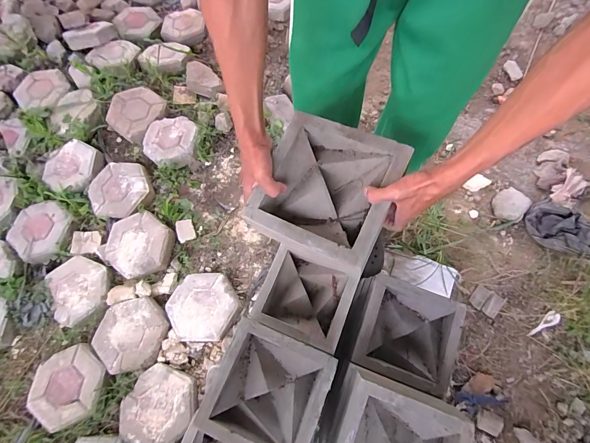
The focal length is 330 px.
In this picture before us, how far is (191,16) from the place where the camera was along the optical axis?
4.956 ft

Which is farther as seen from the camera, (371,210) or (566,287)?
(566,287)

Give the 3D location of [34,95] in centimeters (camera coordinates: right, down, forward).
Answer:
(-97.4, -47.0, 123.5)

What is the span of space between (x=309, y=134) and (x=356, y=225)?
170 mm

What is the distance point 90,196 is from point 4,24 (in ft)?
3.032

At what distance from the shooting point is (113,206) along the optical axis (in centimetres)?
106.9

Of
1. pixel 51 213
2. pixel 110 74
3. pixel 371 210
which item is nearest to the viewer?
pixel 371 210

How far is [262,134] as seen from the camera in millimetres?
488

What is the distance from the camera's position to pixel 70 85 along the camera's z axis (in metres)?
1.269

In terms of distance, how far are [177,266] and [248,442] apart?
608mm

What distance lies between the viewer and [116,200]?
107.4 cm

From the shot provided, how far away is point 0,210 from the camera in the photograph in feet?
3.513

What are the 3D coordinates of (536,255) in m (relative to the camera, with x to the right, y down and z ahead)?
(0.749, 0.106, 1.023)

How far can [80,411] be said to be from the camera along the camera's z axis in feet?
2.799

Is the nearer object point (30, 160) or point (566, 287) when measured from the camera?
point (566, 287)

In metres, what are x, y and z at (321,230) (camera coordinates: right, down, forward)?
(0.041, 0.014, 0.506)

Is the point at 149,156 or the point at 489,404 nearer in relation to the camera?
the point at 489,404

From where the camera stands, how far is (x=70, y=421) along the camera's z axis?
84.7 cm

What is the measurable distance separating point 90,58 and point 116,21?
0.902ft

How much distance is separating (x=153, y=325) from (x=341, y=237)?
0.718 meters

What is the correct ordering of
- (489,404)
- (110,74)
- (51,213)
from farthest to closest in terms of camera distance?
(110,74)
(51,213)
(489,404)

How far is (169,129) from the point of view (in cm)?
116.0

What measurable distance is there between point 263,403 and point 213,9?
63.0 cm
